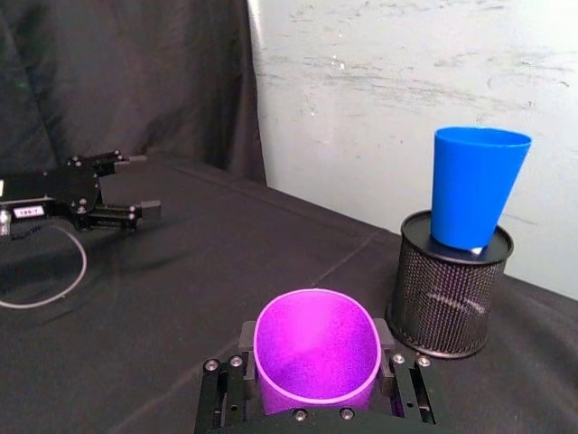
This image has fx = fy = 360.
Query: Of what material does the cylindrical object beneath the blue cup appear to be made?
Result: It appears to be made of black metal mesh.
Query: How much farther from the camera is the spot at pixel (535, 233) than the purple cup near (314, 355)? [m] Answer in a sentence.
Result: That's about 0.431 m.
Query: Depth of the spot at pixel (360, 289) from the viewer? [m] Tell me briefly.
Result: About 0.379 m.
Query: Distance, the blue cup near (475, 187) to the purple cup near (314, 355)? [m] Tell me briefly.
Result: Around 0.161 m, point to point.
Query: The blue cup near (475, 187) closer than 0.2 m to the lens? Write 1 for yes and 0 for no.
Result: 0
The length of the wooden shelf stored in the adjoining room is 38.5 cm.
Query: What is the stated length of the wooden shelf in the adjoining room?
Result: 38.5 cm
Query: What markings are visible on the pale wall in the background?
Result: Grey scuffs and scratches
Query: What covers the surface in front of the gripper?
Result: The surface is covered with a dark, black cloth.
